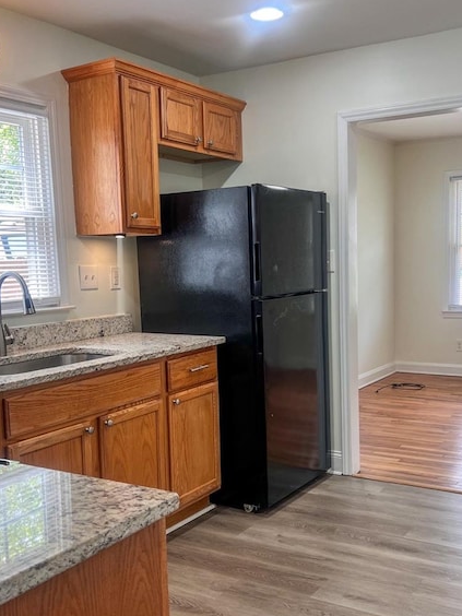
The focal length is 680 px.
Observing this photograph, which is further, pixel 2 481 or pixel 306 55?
pixel 306 55

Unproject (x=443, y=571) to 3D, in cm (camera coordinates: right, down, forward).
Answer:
(87, 108, 275)

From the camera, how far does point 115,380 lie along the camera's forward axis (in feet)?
9.30

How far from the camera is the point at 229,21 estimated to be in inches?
131

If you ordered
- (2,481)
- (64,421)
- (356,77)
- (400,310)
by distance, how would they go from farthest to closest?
1. (400,310)
2. (356,77)
3. (64,421)
4. (2,481)

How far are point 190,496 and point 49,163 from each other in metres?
1.74

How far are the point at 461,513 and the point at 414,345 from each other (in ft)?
13.4

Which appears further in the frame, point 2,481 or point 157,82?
point 157,82

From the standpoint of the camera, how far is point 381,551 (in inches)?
117

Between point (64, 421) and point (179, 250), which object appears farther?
point (179, 250)

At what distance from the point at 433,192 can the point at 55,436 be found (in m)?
5.53

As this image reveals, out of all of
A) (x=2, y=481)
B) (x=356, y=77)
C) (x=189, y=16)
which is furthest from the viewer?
(x=356, y=77)

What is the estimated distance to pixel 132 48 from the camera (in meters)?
3.75

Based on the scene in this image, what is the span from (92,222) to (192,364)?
0.86 meters

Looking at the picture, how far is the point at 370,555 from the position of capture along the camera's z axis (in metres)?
2.92

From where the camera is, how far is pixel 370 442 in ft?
15.4

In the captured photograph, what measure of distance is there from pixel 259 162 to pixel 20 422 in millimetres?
2378

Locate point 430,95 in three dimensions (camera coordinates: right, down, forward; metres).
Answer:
(1.05, -1.11, 3.64)

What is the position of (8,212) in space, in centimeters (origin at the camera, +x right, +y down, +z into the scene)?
(-101, -43, 315)

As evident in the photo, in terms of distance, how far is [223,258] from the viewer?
345 centimetres

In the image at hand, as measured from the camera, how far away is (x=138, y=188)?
133 inches

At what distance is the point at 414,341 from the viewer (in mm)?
7315

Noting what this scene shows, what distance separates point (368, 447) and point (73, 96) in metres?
2.86
